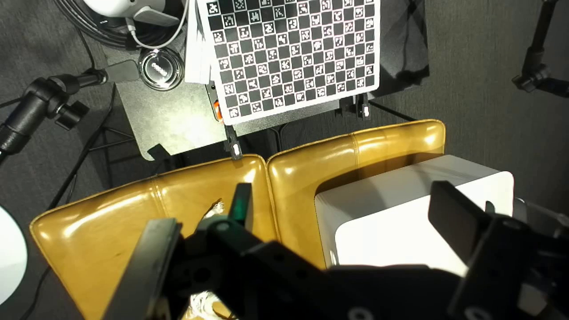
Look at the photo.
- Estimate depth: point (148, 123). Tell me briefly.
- The camera is separated from point (148, 123) by 58.8 centimetres.
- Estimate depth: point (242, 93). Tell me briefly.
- The camera is separated from point (242, 93) by 53.2 centimetres.
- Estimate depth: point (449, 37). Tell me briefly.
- The camera is separated from point (449, 37) by 159.5 centimetres.
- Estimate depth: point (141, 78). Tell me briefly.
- The camera is separated from point (141, 78) by 56.0 centimetres.
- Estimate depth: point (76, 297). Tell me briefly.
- The camera is separated from point (76, 297) by 64.3 centimetres.
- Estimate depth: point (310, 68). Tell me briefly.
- The camera is separated from point (310, 68) by 55.6 centimetres.
